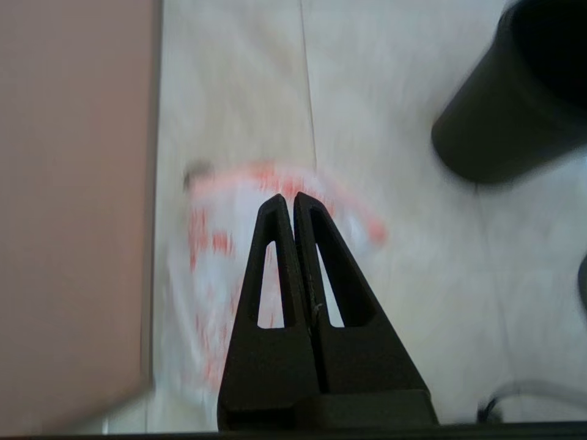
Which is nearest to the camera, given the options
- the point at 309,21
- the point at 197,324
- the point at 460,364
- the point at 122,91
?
the point at 197,324

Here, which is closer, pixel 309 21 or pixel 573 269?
pixel 573 269

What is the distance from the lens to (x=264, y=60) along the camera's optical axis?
0.834 m

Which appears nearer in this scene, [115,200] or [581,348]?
[115,200]

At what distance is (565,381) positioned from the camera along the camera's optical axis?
712 mm

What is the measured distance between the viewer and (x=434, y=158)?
81.5cm

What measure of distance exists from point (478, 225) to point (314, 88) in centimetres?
41.7

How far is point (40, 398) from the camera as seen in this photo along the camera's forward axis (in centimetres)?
34.3

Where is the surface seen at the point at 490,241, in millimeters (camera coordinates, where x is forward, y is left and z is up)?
(774, -363, -40)

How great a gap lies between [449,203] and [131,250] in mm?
583

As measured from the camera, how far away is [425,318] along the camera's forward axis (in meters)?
0.712

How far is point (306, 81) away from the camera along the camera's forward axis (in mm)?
833

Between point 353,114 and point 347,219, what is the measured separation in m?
0.299

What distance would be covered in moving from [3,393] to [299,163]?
23.06 inches

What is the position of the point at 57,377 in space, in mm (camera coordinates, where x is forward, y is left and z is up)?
(371, 235, -157)

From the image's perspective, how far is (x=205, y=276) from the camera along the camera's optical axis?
1.608ft

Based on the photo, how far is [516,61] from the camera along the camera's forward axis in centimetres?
54.8

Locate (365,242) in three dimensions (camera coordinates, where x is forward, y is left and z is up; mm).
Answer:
(613, -107, -35)

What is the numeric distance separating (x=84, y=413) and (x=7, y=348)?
0.116m

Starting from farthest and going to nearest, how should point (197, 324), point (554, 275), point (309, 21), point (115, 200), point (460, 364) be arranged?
1. point (309, 21)
2. point (554, 275)
3. point (460, 364)
4. point (115, 200)
5. point (197, 324)

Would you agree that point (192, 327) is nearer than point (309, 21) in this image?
Yes

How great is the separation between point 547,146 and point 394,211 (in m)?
0.256

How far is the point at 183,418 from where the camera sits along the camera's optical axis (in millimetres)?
621
